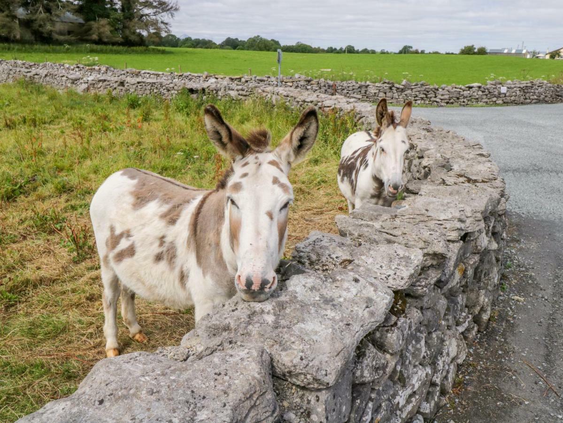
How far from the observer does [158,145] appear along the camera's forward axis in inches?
359

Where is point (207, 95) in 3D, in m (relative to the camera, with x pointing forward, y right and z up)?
(14.24, -2.75, 4.32)

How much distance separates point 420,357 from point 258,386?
1.73 meters

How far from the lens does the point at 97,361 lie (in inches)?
144

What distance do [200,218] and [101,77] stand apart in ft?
55.9

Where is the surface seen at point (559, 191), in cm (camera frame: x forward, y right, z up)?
(831, 606, 43)

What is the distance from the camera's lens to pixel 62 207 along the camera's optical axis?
6434 millimetres

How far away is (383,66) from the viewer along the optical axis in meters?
34.8

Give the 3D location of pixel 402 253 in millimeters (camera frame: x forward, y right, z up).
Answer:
(2572, 813, -283)

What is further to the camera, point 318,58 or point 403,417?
point 318,58

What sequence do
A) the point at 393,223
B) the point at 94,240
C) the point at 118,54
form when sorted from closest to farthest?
the point at 393,223 < the point at 94,240 < the point at 118,54

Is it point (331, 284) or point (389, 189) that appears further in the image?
point (389, 189)

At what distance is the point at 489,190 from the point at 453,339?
5.67ft

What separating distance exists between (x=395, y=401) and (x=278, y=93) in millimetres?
12398

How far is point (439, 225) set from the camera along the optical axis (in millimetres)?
3205

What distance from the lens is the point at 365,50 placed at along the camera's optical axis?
202 feet

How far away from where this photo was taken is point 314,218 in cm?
612

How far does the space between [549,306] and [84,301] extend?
5.53m

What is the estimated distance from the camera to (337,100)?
484 inches

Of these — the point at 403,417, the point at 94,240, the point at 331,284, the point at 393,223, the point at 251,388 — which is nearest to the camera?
the point at 251,388

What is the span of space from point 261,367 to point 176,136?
9.28 m

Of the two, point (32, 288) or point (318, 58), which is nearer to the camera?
point (32, 288)

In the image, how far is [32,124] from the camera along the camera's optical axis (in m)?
11.2
